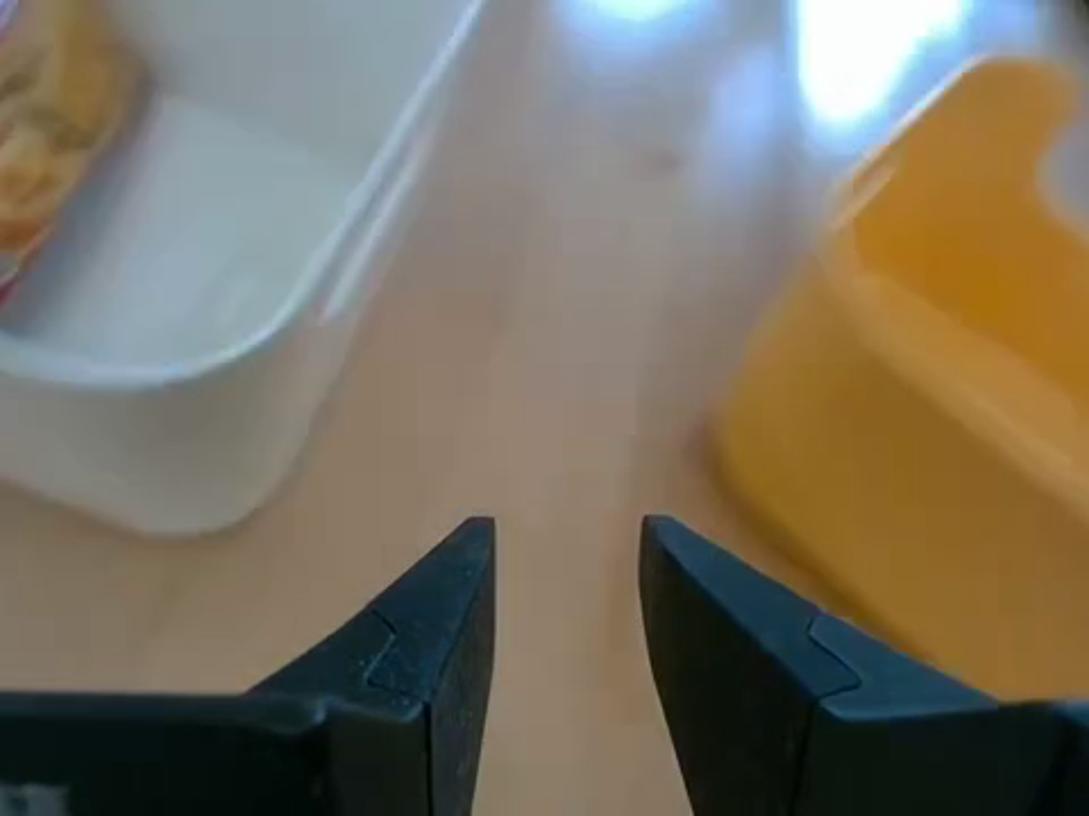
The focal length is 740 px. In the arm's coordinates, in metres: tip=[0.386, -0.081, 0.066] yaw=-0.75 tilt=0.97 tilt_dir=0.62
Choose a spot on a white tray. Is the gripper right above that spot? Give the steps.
White tray: at (130, 397)
Where the gripper would land: (458, 668)
Offset right in the image ≈ -0.063 m
Offset up in the image ≈ 0.014 m
Image right, in the arm's axes = (cos(yaw), sin(yaw)) = (cos(-0.75), sin(-0.75)) = (0.732, -0.682)
Image up, in the arm's axes = (-sin(yaw), cos(yaw)) = (0.682, 0.732)
Move = offset right × image right + offset up × image up = -0.063 × (0.732, -0.682) + 0.014 × (0.682, 0.732) = (-0.037, 0.053) m
Target = tip + move = (0.386, -0.081) + (-0.037, 0.053) = (0.349, -0.028) m
Distance to move = √((-0.037)² + 0.053²) = 0.065 m
Lined up (within 0.02 m)? 0.065 ≥ 0.02, so no
